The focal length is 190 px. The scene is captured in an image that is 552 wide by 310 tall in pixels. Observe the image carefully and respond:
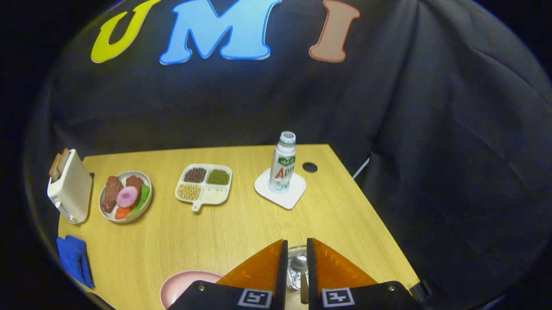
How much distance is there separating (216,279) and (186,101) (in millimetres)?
582

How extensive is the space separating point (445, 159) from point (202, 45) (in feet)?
3.000

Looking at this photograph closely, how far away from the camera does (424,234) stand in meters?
0.518

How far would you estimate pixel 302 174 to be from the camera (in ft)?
2.015

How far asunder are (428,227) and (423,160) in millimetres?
323

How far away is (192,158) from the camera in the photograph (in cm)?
63.5

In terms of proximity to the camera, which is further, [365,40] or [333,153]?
[333,153]

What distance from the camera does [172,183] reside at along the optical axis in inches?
20.20

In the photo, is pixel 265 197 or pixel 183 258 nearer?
pixel 183 258

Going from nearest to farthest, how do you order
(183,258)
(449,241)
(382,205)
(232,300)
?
1. (232,300)
2. (183,258)
3. (449,241)
4. (382,205)

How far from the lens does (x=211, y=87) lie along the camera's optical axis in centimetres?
54.5

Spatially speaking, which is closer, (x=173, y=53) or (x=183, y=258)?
(x=183, y=258)

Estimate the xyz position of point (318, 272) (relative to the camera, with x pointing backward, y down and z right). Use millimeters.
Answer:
(-81, 74, 21)

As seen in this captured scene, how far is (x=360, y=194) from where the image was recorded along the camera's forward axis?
1.792 feet

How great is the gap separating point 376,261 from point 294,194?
0.314 metres

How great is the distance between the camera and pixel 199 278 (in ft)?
0.856

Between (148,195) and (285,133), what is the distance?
422 millimetres

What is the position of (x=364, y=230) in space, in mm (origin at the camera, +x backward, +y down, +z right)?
(-422, 231, 234)

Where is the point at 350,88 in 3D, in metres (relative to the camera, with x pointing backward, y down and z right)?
(-0.628, -0.298, 0.272)

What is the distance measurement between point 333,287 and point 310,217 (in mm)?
411

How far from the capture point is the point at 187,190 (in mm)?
471

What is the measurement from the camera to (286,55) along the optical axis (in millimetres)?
518

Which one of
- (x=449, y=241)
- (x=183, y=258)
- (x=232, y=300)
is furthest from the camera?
(x=449, y=241)
